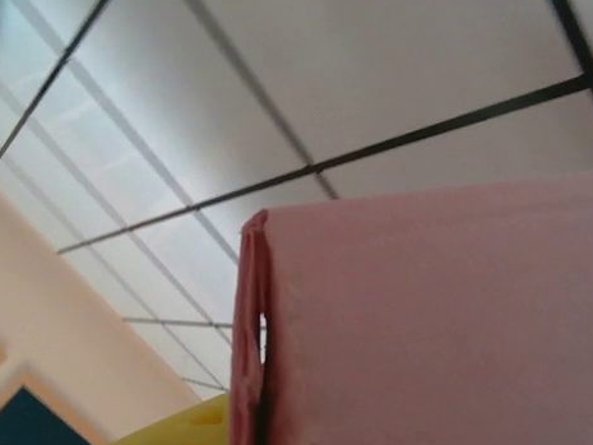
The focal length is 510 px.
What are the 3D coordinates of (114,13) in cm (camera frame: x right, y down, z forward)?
(-7.4, -8.5, 20.1)

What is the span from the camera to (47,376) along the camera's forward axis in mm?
517

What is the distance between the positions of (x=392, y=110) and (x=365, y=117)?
0.035 ft

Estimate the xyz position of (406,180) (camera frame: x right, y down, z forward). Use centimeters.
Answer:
(3.8, -1.5, 17.9)

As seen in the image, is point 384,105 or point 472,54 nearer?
point 472,54

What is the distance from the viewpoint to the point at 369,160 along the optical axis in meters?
0.182

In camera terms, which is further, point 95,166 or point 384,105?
point 95,166

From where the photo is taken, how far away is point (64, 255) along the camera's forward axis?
49.1cm

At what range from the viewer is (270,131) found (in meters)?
0.199

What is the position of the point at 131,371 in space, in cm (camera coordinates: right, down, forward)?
(-19.3, 17.5, 57.3)

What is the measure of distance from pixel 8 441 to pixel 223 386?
9.10 inches

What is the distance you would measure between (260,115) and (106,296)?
0.383 m

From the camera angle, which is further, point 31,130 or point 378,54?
point 31,130

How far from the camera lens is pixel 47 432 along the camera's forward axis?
511 mm

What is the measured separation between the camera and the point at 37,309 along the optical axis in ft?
1.698

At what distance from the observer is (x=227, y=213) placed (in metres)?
0.261

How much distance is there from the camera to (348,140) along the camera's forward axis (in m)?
0.181

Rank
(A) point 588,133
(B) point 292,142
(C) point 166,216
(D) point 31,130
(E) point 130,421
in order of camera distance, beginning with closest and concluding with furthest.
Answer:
1. (A) point 588,133
2. (B) point 292,142
3. (C) point 166,216
4. (D) point 31,130
5. (E) point 130,421

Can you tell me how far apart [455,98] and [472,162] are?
22mm

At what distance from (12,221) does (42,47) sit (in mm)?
316

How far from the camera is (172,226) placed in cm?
30.8

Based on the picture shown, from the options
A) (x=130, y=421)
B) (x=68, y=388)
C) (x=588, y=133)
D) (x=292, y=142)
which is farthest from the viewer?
(x=130, y=421)

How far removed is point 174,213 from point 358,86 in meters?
0.166
